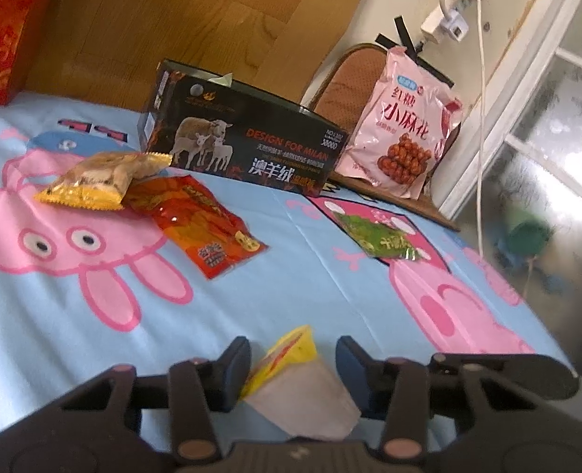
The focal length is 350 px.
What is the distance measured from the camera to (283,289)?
21.6 centimetres

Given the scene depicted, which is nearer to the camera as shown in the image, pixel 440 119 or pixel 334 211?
pixel 334 211

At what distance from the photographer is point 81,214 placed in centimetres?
18.1

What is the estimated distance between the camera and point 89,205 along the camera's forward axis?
0.174m

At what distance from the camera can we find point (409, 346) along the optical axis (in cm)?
22.8

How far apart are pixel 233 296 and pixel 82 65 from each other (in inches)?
15.19

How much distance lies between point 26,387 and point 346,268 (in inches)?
9.30

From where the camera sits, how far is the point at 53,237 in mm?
156

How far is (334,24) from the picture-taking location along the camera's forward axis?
17.67 inches

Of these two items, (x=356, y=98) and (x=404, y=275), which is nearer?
(x=404, y=275)

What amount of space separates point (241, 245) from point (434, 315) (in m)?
0.178

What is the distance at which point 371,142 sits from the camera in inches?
20.51

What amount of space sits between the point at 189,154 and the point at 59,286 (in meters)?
0.186

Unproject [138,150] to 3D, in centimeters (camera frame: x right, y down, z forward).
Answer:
(-14.0, -8.1, 29.3)

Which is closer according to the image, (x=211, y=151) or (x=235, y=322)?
(x=235, y=322)

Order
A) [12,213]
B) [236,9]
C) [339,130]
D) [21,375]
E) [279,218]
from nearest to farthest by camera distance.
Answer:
[21,375], [12,213], [279,218], [339,130], [236,9]

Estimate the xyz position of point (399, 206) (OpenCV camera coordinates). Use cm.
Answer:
(17.3, -4.9, 53.6)

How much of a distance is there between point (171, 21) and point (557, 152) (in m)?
0.742

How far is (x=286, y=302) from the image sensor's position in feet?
0.679

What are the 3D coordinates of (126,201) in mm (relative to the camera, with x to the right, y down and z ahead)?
(-106, -24, 207)

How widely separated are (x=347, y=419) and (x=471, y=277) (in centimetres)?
36.1

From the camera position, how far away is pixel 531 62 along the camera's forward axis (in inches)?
23.23

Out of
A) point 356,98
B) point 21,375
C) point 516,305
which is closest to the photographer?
point 21,375
